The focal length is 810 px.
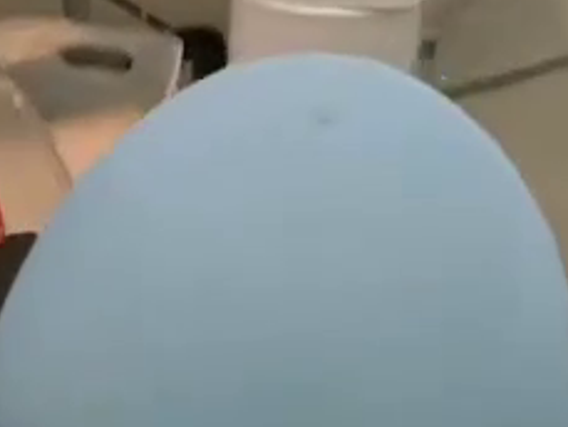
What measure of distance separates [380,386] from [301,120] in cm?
2.6

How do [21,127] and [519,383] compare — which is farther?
[21,127]

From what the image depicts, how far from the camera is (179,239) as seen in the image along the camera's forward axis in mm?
72

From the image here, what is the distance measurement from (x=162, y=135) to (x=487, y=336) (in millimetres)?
34

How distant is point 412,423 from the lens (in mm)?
68

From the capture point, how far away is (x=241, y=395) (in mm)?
67

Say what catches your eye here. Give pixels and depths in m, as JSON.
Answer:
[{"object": "rounded blue cap", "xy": [73, 403], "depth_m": 0.067}]

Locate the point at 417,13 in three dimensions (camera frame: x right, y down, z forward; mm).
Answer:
(21, -32, 131)

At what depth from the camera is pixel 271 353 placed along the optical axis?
68 mm

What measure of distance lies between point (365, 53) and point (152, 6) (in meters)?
2.85

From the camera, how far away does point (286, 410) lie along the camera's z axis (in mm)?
66

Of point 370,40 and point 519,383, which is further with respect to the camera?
point 370,40

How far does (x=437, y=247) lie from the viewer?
0.243ft

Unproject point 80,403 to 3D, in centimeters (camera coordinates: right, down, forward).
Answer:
(-1.7, 1.6, 6.7)

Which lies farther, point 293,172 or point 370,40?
point 370,40

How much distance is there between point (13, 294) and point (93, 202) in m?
0.01

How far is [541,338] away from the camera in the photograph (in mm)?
75

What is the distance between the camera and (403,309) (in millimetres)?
71
